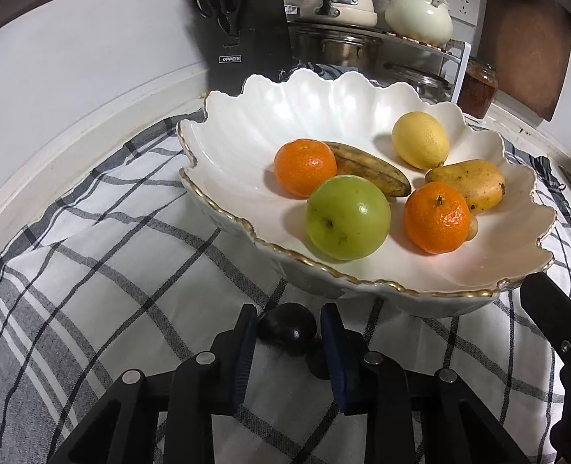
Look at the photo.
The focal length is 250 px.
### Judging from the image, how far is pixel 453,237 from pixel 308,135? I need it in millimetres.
172mm

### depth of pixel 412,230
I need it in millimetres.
146mm

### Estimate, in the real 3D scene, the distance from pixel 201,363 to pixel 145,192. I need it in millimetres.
188mm

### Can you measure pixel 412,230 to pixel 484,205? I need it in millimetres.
85mm

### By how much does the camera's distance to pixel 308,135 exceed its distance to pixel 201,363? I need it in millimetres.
177mm

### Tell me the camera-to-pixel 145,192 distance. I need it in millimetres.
206mm

